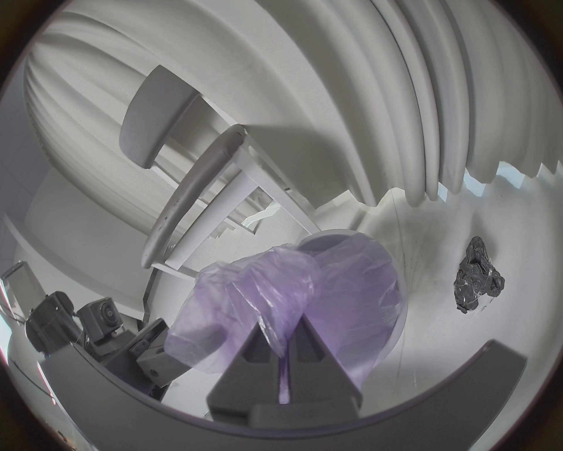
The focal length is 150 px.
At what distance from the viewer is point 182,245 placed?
0.916 feet

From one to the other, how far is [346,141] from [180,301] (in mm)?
1608

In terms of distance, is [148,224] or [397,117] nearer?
[397,117]

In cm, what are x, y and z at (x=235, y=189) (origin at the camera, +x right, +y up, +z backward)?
(-7.6, 6.2, -23.8)

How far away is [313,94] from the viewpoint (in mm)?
242

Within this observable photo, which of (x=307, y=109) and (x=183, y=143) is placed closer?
(x=307, y=109)

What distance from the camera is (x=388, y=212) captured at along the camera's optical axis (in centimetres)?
42.3

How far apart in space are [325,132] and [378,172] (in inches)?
7.18

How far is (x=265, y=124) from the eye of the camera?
0.337 m

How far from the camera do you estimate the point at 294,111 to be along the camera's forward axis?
32.6 cm

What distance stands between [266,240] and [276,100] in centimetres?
57.2

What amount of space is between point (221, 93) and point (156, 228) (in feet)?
1.091

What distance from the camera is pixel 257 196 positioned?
30.71 inches

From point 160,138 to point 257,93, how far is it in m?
0.397

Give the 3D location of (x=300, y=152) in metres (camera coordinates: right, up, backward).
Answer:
(0.057, 0.216, -0.411)

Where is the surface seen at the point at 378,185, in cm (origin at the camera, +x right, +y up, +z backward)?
(28.5, 12.3, -38.9)

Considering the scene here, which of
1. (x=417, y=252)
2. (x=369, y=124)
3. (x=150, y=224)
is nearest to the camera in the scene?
(x=369, y=124)

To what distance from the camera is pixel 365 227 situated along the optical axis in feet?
1.490

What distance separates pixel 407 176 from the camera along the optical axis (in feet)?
0.989

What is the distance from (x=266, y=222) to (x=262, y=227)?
0.036 m

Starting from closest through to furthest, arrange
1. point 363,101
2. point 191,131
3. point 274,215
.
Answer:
point 363,101, point 191,131, point 274,215

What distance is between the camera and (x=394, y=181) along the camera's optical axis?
39.1 centimetres
